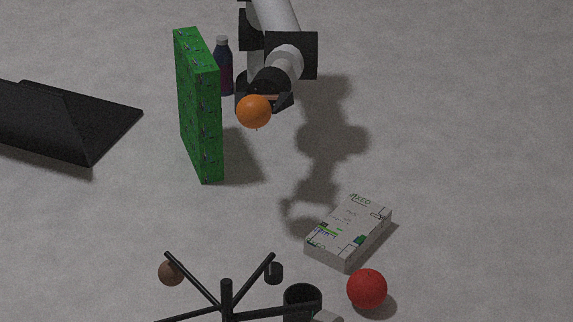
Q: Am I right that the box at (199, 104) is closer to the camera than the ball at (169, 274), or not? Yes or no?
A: no
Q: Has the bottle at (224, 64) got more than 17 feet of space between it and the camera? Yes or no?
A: no
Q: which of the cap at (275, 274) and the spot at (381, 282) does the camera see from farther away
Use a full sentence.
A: Of the cap at (275, 274) and the spot at (381, 282), the more remote from the camera is the spot at (381, 282).
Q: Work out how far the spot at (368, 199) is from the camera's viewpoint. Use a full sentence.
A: The spot at (368, 199) appears at a camera distance of 5.7 feet.
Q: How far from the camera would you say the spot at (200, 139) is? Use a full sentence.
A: The spot at (200, 139) sits 5.8 feet from the camera.
